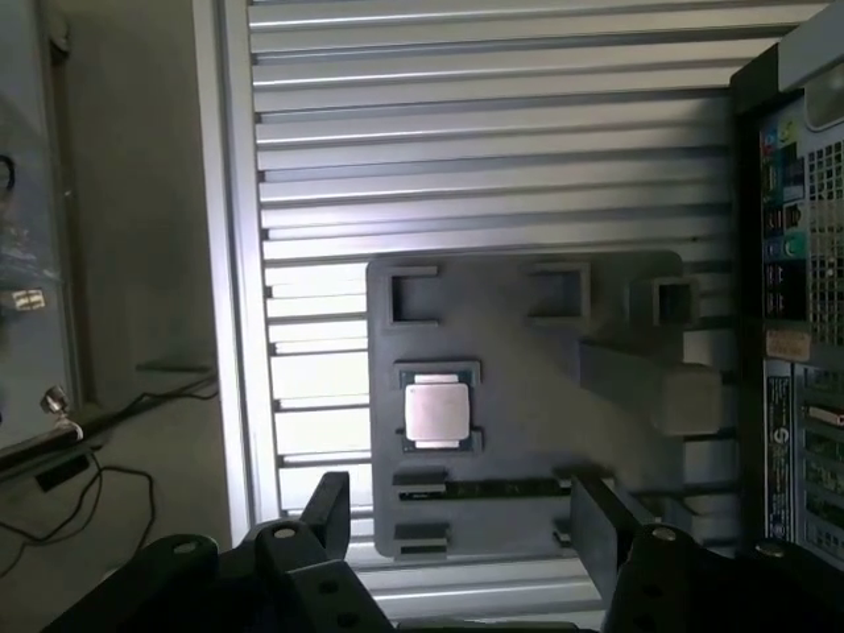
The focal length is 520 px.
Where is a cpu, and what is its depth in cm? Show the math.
Position in the image: (437, 412)
Opposite edges: (405, 414), (470, 414)
Span in the image = 470 − 405 = 65 px
True span ≈ 4.2 cm
Distance = focal length × true span ÷ span in the image = 520 × 4.2 ÷ 65 = 33.6 cm
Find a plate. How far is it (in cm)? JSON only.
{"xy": [528, 396], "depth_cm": 35.2}
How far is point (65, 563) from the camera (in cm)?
120.9
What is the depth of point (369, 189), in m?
0.353
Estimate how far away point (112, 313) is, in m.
1.177
